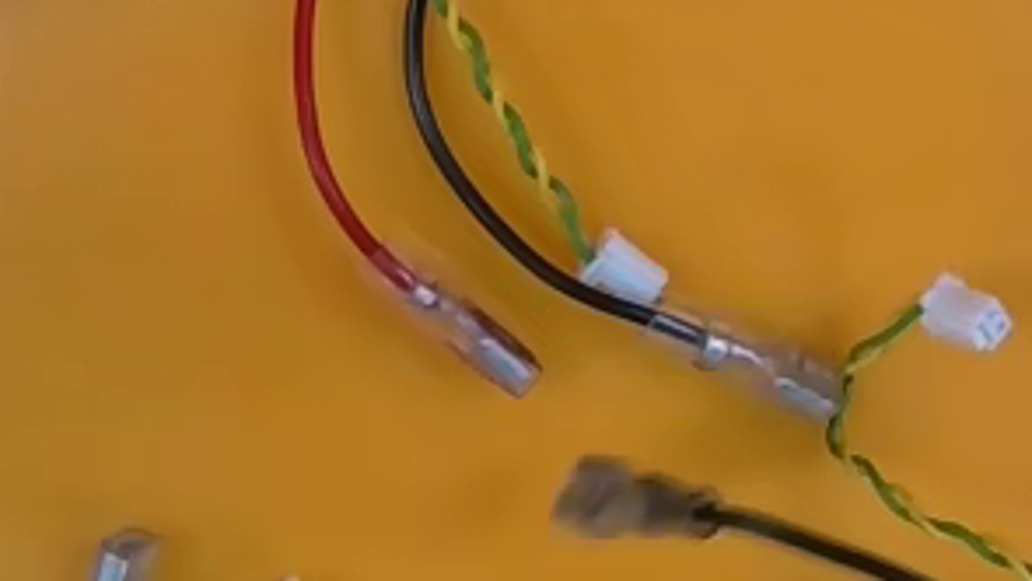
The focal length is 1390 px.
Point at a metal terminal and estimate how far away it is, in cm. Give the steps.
Location: (599, 498)
Edge pixels: (564, 486), (711, 531)
Size in the image = √((711 - 564)² + (531 - 486)²) = 154 px
Physical size ≈ 1.7 cm
Distance from the camera = focal length · physical size / size in the image = 1390 · 1.7 / 154 = 15.3 cm
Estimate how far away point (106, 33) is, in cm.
14.1
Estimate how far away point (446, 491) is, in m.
0.153
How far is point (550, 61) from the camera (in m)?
0.144
